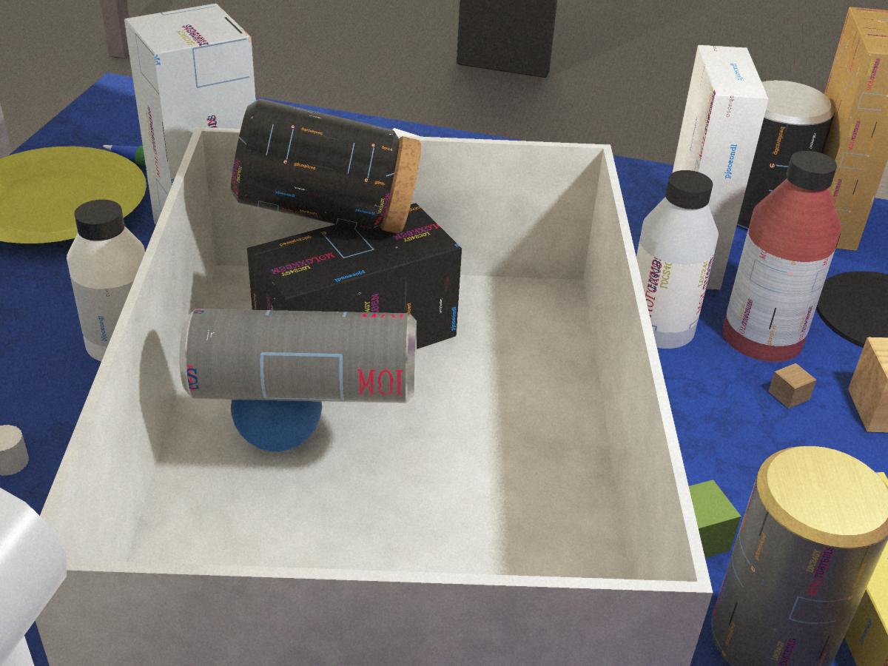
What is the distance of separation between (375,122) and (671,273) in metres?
0.41

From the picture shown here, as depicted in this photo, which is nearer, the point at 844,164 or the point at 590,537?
the point at 590,537

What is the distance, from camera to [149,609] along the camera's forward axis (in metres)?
0.48

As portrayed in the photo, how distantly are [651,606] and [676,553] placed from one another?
1.77 inches

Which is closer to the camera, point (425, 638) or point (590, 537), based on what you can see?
point (425, 638)

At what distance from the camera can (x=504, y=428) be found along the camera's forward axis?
71.3 centimetres

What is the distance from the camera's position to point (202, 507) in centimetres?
64.8

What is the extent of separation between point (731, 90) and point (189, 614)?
20.10 inches

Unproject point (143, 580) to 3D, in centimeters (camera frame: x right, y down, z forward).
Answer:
(-13.0, 10.7, 46.7)

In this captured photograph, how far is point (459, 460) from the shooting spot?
2.258 ft

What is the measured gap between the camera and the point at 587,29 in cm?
290.8

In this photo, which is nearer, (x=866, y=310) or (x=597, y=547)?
(x=597, y=547)

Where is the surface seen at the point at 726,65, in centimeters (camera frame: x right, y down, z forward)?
(20.6, -19.5, 78.6)

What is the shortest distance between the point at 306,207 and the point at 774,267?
320mm

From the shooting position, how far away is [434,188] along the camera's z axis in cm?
79.9

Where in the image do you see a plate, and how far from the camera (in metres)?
(60, 189), 0.919 metres

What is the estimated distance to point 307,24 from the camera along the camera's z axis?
2851mm

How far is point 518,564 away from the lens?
24.58 inches
